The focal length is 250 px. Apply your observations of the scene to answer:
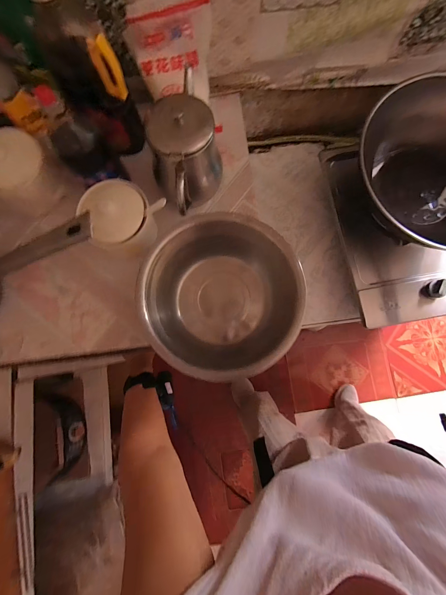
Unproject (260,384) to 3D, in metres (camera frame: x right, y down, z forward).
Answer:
(0.177, 0.407, 1.195)

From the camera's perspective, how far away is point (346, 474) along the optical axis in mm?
375

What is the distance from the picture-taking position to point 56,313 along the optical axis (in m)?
0.45

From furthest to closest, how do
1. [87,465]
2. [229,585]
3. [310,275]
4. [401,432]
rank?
[401,432], [87,465], [310,275], [229,585]

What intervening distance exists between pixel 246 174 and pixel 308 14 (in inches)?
10.17

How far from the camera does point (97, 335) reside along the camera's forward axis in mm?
442

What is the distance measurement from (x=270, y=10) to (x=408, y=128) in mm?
338

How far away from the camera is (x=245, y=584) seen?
19.2 cm

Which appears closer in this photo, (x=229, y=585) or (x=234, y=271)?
(x=229, y=585)

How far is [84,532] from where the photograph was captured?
70.2 centimetres

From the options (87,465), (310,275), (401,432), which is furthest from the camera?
(401,432)

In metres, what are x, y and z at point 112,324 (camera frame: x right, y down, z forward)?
(-0.195, 0.048, 0.448)

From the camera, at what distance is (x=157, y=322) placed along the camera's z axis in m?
0.40

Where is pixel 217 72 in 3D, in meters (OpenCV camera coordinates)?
(-0.010, -0.426, 0.481)

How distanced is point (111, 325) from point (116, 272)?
0.308 ft

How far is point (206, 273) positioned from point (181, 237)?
0.240ft

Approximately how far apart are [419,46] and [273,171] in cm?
33.7

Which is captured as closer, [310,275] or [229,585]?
[229,585]

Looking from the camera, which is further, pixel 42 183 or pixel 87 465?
pixel 87 465

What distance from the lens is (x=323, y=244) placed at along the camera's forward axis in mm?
641

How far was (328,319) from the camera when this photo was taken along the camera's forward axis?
0.62 metres

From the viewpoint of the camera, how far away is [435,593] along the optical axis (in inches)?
6.77

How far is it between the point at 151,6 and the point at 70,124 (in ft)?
0.79
